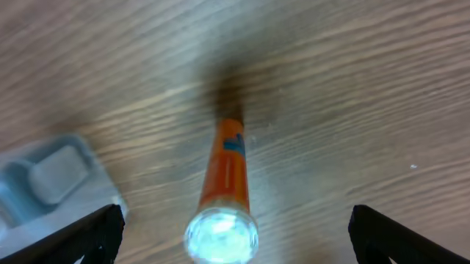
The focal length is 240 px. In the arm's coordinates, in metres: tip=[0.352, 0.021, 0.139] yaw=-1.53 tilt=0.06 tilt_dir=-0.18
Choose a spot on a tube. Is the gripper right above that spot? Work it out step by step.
Tube: pixel (229, 172)
Spot straight below the gripper: (231, 113)
Error right in the picture: about -0.001 m
Error up in the picture: about -0.007 m
Picture right, in the arm's axes = (cos(yaw), sin(yaw)) = (cos(-1.53), sin(-1.53)) = (0.041, -0.999)
Picture up, in the arm's axes = (-sin(yaw), cos(yaw)) = (0.999, 0.041)
Move = error right * picture right + error up * picture up = -0.001 * (0.041, -0.999) + (-0.007) * (0.999, 0.041) = (-0.007, 0.001) m
New position = tip + move = (0.352, 0.021) + (-0.007, 0.001) = (0.345, 0.022) m
Distance to move = sqrt((-0.007)^2 + 0.001^2) = 0.007 m
Lined up (within 0.02 m)? 0.007 < 0.02, so yes
